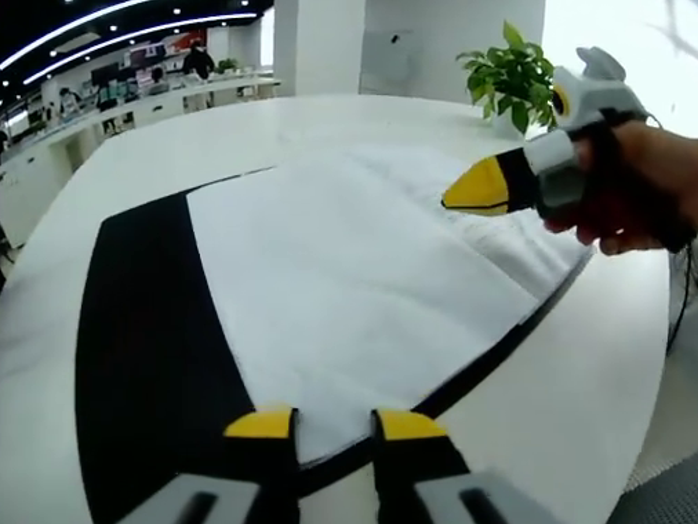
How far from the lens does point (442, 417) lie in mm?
122

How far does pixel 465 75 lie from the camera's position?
7.299 ft

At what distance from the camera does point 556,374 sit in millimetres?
139

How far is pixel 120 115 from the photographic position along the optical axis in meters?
1.482

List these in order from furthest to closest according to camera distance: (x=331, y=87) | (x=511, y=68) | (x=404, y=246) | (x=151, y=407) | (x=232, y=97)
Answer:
(x=232, y=97), (x=331, y=87), (x=511, y=68), (x=404, y=246), (x=151, y=407)

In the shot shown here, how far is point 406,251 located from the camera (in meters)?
0.210

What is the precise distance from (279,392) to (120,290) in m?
0.150

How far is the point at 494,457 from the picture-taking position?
103 millimetres

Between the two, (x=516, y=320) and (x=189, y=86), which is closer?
(x=516, y=320)

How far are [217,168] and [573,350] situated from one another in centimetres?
42.3

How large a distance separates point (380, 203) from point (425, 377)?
0.171m

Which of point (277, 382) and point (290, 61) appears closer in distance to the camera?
point (277, 382)

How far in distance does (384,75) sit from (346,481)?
3781 mm

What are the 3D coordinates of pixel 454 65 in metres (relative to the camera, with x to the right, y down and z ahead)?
(1.069, -1.967, 2.271)

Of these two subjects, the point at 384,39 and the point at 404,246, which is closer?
the point at 404,246

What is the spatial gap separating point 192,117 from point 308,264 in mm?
766

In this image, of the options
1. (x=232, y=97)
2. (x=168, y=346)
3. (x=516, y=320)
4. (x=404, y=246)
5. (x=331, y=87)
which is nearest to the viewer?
(x=168, y=346)

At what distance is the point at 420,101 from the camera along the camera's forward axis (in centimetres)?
106.5

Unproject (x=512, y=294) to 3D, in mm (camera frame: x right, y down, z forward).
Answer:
(114, 21, 178)

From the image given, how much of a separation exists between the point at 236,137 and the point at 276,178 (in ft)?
0.801

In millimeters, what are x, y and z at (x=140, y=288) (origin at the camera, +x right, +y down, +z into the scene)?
(-151, 18, 171)

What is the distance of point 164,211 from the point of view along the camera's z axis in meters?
0.254

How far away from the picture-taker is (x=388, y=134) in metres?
0.509
